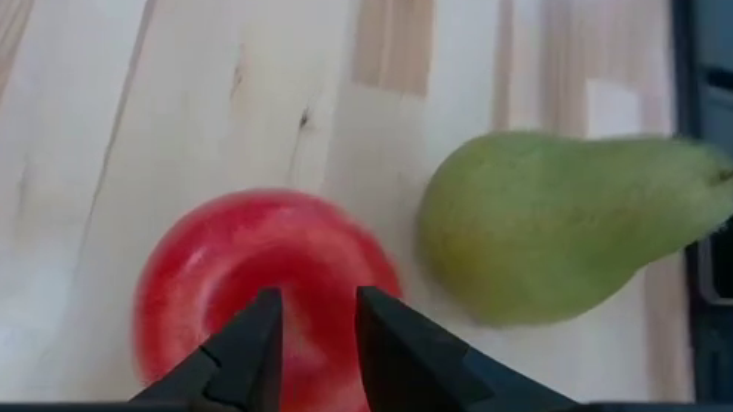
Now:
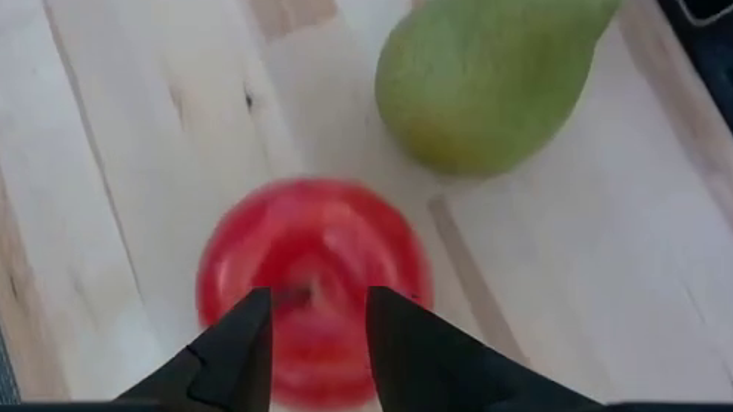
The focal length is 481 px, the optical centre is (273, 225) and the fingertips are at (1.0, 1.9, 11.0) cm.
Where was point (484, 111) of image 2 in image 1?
[531, 255]
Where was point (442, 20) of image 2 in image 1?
[534, 154]
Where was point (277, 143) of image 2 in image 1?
[308, 174]
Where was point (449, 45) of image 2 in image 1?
[532, 178]
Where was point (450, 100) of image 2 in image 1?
[507, 226]
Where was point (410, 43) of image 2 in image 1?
[492, 159]
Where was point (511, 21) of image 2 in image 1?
[611, 188]
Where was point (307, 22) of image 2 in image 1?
[395, 88]
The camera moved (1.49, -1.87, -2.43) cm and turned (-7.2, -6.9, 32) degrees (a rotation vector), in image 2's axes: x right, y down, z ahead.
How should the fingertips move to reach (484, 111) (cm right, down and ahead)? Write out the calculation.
Match in image 1: (531, 255)
Lens distortion: small
With the camera's turn undone = (531, 255) rotated by (7.2, 6.9, -32) degrees = (571, 26)
Shift in x = 571 - 484 = 87 px
Pixels from centre = 571 - 273 = 298 px
Depth = (focal length * move right - pixels from centre * move ahead) / shift = (481 * 1.49 - 298 * (-2.43)) / 87 = (716.69 - (-724.14)) / 87 = 1440.83 / 87 = 16.6 cm
Right of the camera = (x - centre x) * depth / focal length = (484 - 273) * 16.6 / 481 = 7.3 cm
Down from the camera = (y - centre y) * depth / focal length = (111 - 225) * 16.6 / 481 = -3.9 cm
Offset = (right, down, depth) - fingertips = (7.3, -3.9, 16.6) - (1.0, 1.9, 11.0) = (6.3, -5.8, 5.6) cm
Is that point where the fingertips would close? no
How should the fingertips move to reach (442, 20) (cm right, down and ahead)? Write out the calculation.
Match in image 1: (534, 154)
Lens distortion: small
With the camera's turn undone = (534, 154) rotated by (7.2, 6.9, -32) degrees = (519, -75)
Shift in y = -75 - 20 = -95 px
Pixels from centre = -75 - 225 = -300 px
Depth = (focal length * move down - pixels from centre * move ahead) / shift = (481 * (-1.87) - (-300) * (-2.43)) / (-95) = (-899.47 - 729) / (-95) = -1628.47 / (-95) = 17.1 cm
Right of the camera = (x - centre x) * depth / focal length = (442 - 273) * 17.1 / 481 = 6.0 cm
Down from the camera = (y - centre y) * depth / focal length = (20 - 225) * 17.1 / 481 = -7.3 cm
Offset = (right, down, depth) - fingertips = (6.0, -7.3, 17.1) - (1.0, 1.9, 11.0) = (5.0, -9.2, 6.1) cm
Is that point where the fingertips would close? no
